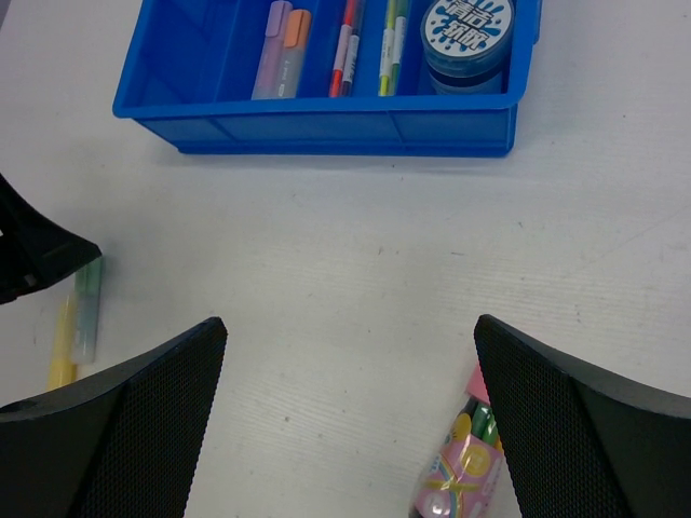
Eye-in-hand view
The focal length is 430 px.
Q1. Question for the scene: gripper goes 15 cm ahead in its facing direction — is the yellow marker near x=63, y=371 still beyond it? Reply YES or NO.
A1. NO

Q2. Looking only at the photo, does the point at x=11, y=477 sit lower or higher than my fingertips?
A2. In the photo, the point at x=11, y=477 appears lower than the fingertips.

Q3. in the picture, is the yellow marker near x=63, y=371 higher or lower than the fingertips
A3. In the picture, the yellow marker near x=63, y=371 appears lower than the fingertips.

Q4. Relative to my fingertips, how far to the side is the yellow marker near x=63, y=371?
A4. It's 29.2 cm to the left.

